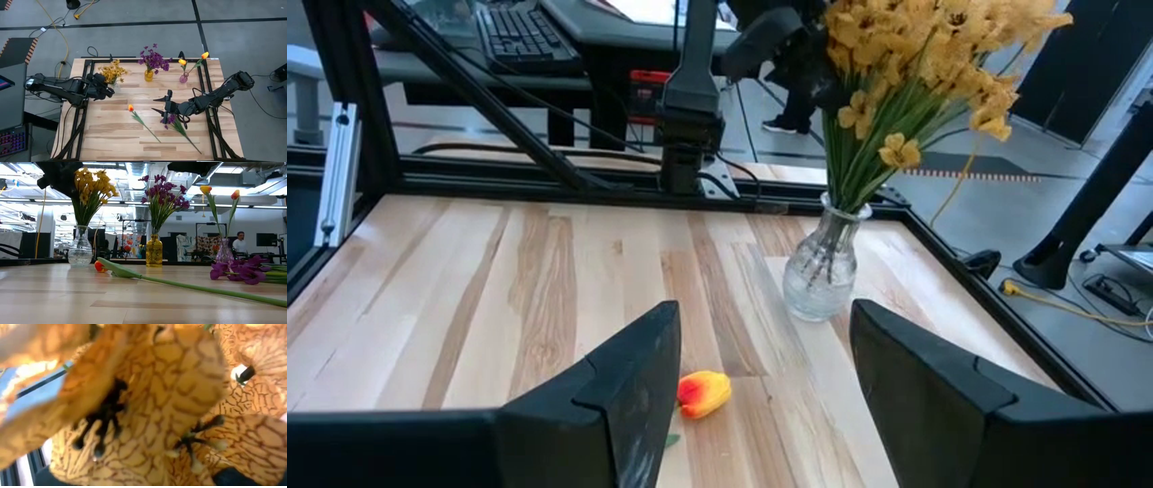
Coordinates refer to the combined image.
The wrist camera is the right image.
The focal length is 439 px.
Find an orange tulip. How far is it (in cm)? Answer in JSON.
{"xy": [702, 393], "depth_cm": 34.7}
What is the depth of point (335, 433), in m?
0.034
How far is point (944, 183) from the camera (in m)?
3.298
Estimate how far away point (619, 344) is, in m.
0.078
